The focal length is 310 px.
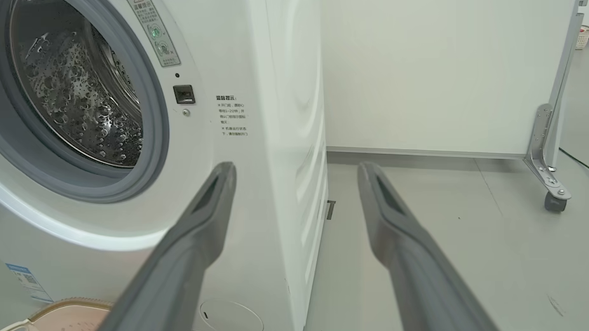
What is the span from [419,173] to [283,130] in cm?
75.0

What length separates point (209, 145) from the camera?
352mm

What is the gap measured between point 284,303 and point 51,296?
507mm

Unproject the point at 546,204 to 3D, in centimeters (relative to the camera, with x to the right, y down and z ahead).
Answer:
(65.5, 10.1, 82.0)

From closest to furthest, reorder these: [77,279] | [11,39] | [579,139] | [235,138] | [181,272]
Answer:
[181,272] < [235,138] < [11,39] < [77,279] < [579,139]

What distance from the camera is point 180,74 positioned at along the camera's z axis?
0.332m

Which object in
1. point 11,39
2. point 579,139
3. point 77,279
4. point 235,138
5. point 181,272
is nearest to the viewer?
point 181,272

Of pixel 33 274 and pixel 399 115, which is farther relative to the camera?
pixel 399 115

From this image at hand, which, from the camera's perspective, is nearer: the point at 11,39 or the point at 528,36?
the point at 11,39

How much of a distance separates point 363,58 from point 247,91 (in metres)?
0.647

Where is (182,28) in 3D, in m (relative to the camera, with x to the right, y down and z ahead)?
(-0.107, -0.130, 0.289)

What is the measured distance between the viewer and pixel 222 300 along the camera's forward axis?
493mm

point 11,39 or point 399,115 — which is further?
point 399,115

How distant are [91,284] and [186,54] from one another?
0.478m

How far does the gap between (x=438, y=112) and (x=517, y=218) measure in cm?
34.4

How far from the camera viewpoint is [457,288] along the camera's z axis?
66 millimetres

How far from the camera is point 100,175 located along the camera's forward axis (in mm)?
491

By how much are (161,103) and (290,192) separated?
0.656 ft

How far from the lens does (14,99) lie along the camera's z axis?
1.533ft

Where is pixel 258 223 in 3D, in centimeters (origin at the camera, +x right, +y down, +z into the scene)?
(-4.8, 7.2, 39.2)

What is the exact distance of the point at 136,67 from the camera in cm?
33.3

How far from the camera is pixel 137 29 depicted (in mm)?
317

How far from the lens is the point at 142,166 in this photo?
399 mm
